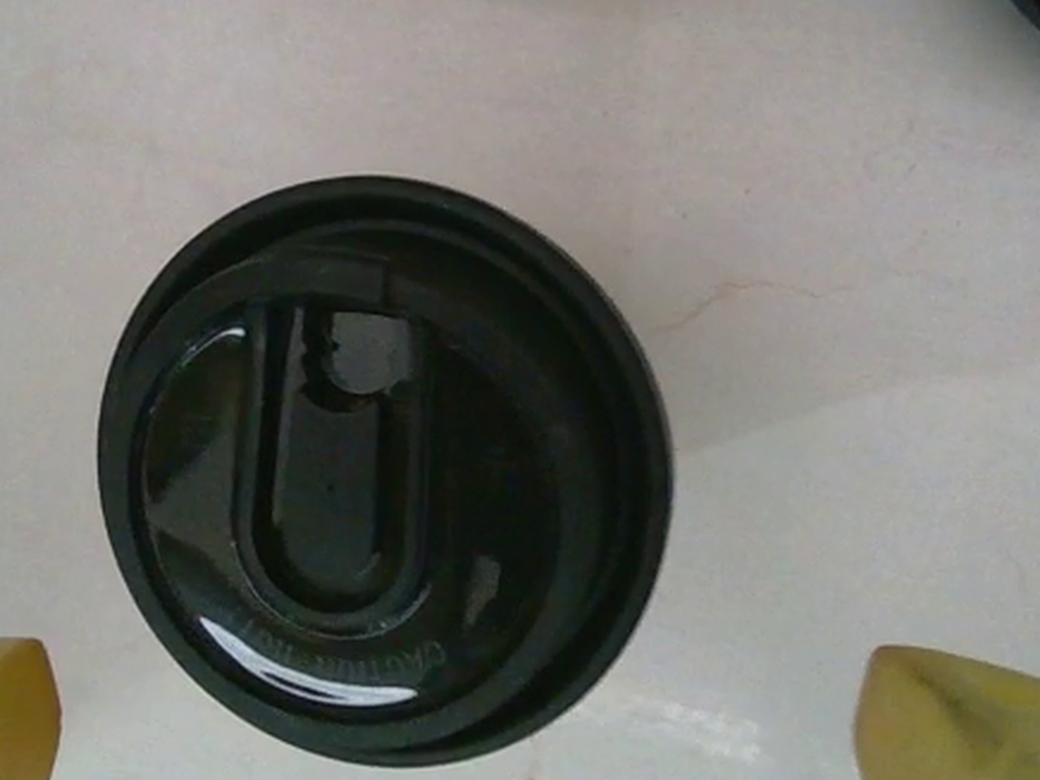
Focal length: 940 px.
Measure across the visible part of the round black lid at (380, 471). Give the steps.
Physical size ≈ 8.5 cm
Opposite edges: (103, 402), (663, 542)
Apparent size = √((663 - 103)² + (542 - 402)²) = 577 px
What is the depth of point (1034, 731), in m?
0.072
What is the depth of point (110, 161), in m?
0.267
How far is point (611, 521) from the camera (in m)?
0.125
